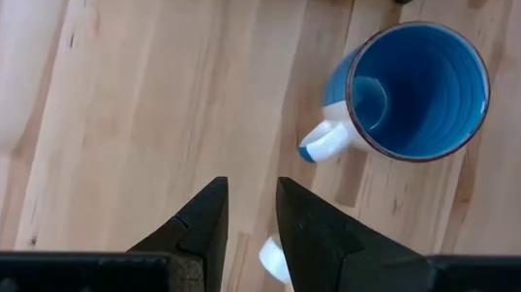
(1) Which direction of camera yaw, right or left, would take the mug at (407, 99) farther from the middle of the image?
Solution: left
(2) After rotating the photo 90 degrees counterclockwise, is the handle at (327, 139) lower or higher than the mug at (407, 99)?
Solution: lower
